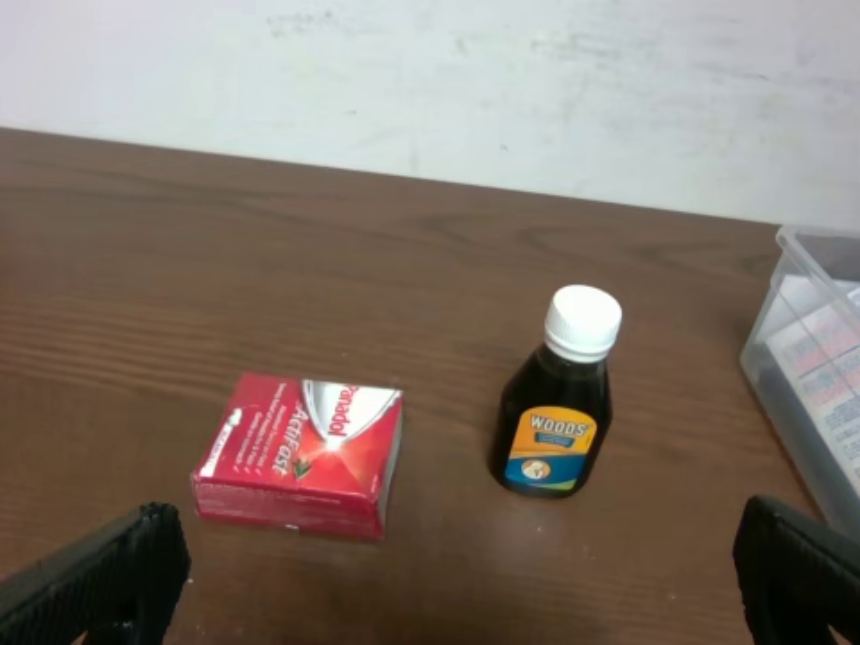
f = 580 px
Do I correct left or right to get aligned with the red box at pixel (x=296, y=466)?
left
Do I correct left or right to get aligned with the bottle?
right
Would a 3in advance of the TCP along its approach vector fall short of the bottle? (Y/N)
Y
In the direction the fingers point, how far is the red box ahead of the jaws, in inches?
Close to 5.3in.
